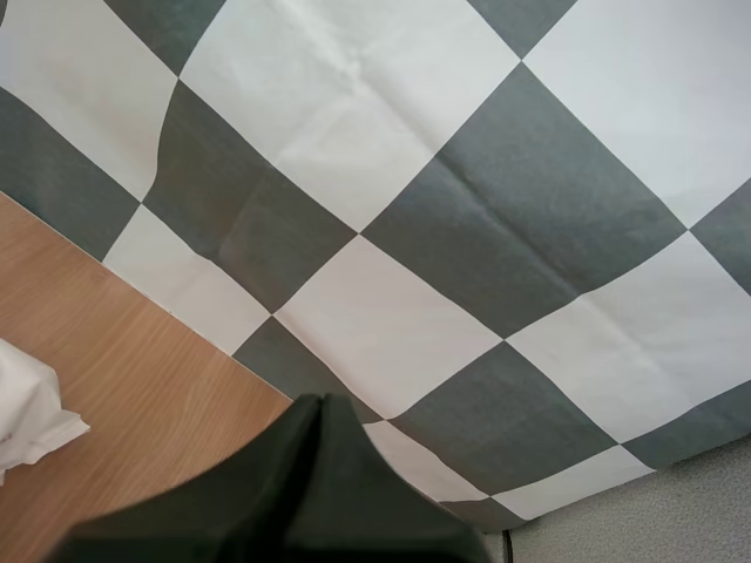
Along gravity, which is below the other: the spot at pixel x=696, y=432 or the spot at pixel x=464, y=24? The spot at pixel x=696, y=432 is lower.
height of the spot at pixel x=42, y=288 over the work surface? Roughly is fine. Its height is 0 centimeters.
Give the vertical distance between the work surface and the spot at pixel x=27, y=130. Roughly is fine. It's 7 centimeters up.
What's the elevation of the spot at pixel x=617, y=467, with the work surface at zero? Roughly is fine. It's 22 centimeters up.
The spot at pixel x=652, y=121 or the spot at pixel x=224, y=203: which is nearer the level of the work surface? It's the spot at pixel x=224, y=203.
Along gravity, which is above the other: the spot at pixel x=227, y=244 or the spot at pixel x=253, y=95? The spot at pixel x=253, y=95 is higher.
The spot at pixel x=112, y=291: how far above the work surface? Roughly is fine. It's 0 centimeters up.
